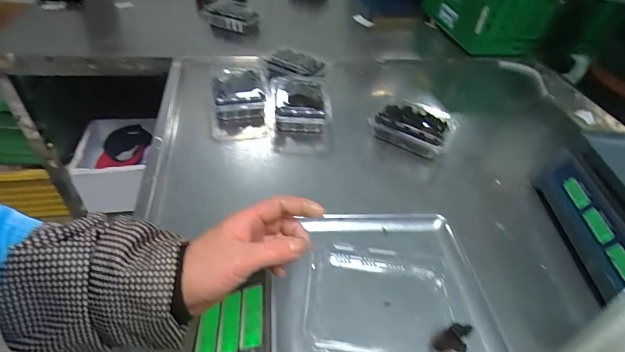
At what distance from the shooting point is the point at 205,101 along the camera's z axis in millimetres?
868

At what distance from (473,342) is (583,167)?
483mm

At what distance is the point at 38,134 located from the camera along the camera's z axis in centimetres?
118.8

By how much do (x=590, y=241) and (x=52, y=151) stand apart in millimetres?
1520

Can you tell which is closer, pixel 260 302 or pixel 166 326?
pixel 166 326

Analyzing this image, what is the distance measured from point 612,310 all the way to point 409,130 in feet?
1.504

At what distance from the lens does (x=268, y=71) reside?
105.8 centimetres

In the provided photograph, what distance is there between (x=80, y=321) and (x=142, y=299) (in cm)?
5.5

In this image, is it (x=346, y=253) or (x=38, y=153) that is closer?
(x=346, y=253)

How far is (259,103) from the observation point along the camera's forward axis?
2.735 feet

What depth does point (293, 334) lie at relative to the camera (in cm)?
34.9

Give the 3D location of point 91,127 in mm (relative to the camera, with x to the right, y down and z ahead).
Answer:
(-953, -207, 1514)

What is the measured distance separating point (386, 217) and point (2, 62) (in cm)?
110.7

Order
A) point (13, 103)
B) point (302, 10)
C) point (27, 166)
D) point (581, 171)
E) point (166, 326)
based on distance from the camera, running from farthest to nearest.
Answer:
1. point (302, 10)
2. point (27, 166)
3. point (13, 103)
4. point (581, 171)
5. point (166, 326)

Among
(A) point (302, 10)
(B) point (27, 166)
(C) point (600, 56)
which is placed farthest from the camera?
(A) point (302, 10)

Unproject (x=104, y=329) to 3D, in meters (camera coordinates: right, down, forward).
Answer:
(-0.156, 0.115, 0.263)

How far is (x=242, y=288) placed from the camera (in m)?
0.441

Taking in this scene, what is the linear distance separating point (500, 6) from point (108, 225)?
1207 mm

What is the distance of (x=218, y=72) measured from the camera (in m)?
0.948

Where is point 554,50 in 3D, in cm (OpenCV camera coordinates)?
(80.9, -41.9, 117.1)

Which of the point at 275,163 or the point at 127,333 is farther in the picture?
the point at 275,163

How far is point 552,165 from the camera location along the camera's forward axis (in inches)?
26.44

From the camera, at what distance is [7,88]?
1.012m
